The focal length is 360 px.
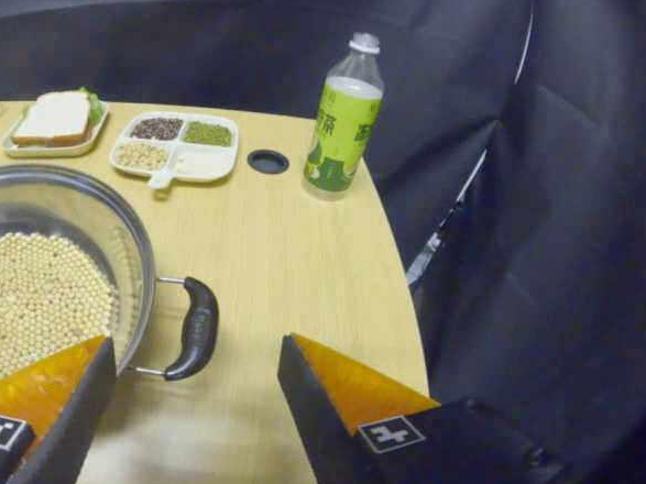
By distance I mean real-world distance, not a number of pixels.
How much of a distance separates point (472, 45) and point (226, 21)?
506 millimetres

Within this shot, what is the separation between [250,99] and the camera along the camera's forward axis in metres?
0.643

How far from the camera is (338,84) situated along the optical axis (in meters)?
0.330

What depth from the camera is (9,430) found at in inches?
1.90

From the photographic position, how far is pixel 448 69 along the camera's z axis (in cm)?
63.8

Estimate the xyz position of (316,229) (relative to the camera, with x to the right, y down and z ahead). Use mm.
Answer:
(-7, -16, 395)

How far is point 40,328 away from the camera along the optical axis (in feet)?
0.693

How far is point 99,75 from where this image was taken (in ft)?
1.707

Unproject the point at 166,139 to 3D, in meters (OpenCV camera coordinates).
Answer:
(-0.203, -0.157, 0.421)

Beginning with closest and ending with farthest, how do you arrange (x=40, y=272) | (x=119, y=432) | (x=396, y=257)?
(x=119, y=432)
(x=40, y=272)
(x=396, y=257)

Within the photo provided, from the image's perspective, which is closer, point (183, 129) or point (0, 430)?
point (0, 430)

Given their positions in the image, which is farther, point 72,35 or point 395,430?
point 72,35

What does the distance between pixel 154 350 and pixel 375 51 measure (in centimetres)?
37.4

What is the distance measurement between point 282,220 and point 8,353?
31.1cm

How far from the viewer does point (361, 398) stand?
106 millimetres

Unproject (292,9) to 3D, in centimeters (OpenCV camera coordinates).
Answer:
(-1.5, -46.5, 51.2)

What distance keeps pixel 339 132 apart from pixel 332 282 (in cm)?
17.4

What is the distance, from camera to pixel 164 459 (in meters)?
0.190

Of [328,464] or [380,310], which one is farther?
[380,310]

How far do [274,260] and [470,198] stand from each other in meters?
0.755

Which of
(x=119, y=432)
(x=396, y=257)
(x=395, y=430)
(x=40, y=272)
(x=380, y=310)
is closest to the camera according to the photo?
(x=395, y=430)

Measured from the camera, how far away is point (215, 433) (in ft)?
0.716

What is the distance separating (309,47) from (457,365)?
2.841 ft
